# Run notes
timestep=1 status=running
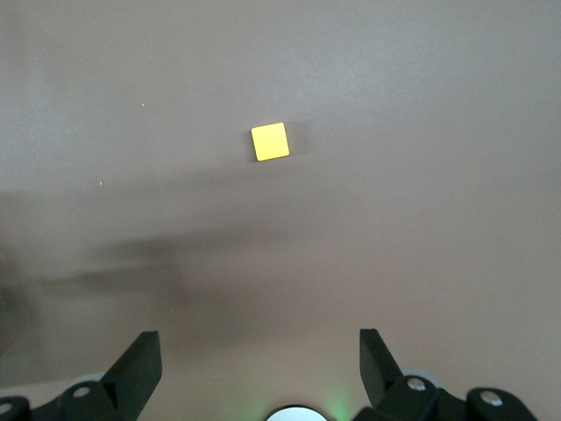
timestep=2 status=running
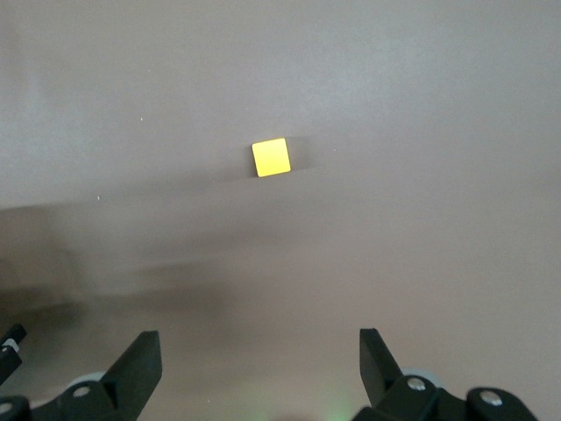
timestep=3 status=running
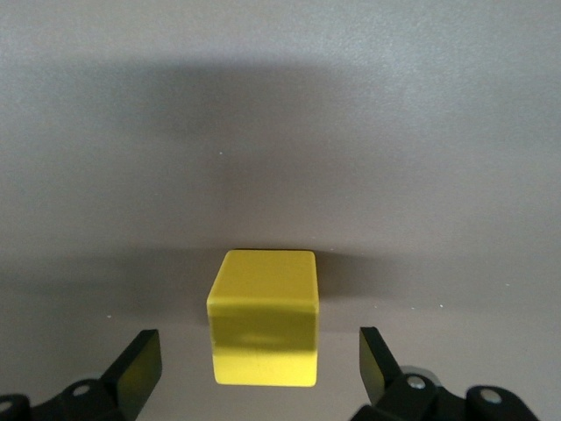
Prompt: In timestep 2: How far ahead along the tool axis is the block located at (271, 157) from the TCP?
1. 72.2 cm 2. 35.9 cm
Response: 2

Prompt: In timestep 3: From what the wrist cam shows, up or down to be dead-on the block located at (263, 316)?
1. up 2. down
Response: 1

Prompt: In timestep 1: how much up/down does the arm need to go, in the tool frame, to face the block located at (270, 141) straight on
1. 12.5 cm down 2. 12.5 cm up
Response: 2

